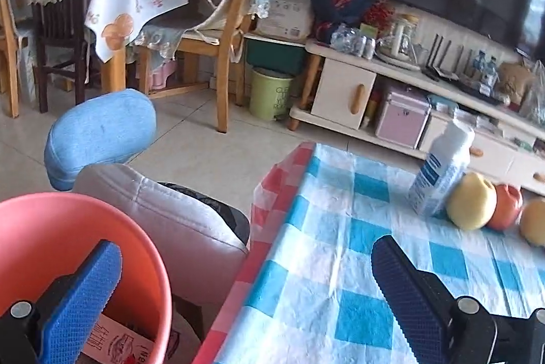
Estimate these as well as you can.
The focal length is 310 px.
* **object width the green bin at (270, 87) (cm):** 19.2
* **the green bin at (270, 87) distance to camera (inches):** 59.7
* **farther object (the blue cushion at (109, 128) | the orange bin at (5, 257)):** blue cushion
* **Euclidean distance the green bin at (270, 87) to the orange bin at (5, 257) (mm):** 1408
